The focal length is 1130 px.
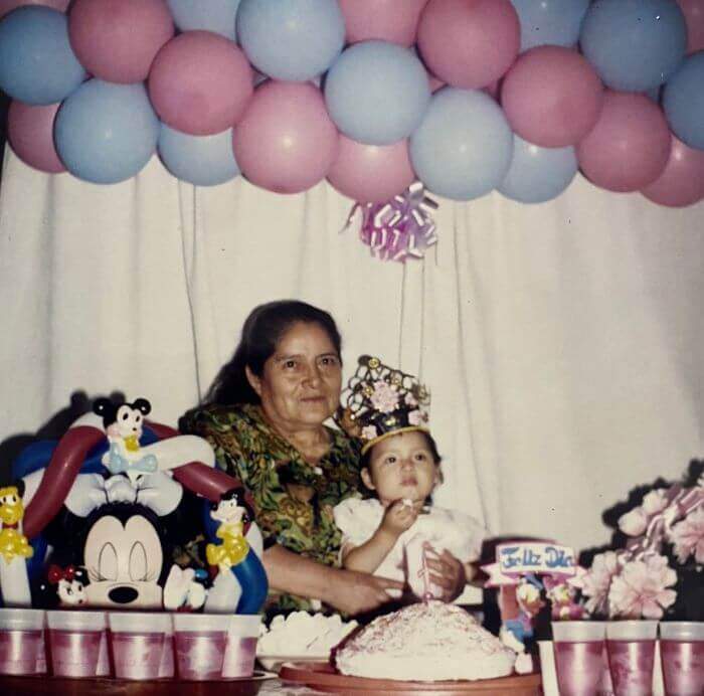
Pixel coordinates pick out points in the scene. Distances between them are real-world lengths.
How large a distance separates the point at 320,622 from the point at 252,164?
3.51 feet

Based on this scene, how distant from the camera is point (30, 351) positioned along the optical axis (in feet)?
9.95

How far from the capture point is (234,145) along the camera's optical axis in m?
2.58

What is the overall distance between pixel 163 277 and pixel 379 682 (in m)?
1.53

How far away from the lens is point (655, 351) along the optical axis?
315 cm

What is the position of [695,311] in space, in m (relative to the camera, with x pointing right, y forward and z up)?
(0.97, 3.16, 0.10)

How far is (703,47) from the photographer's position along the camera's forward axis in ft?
8.82

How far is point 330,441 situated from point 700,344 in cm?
107

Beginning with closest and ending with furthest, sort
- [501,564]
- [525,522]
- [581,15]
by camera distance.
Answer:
[501,564] → [581,15] → [525,522]

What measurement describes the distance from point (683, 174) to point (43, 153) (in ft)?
5.05

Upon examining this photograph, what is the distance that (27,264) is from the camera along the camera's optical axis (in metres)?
3.05

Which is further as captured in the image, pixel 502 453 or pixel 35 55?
pixel 502 453

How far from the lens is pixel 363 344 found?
3254 millimetres

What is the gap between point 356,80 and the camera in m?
2.43

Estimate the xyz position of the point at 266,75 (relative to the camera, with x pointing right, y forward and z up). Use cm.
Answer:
(-20, 259, 63)

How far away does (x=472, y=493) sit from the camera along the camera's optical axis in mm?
3184

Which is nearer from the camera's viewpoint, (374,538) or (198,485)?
(198,485)

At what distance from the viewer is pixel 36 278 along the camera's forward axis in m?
3.06

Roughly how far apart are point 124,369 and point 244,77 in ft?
3.22

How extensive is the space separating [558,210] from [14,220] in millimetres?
1509

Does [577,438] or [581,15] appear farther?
[577,438]

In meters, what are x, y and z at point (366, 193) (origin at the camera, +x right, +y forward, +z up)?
(0.03, 2.67, 0.37)

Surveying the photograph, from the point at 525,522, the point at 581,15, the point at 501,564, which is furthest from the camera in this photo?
the point at 525,522
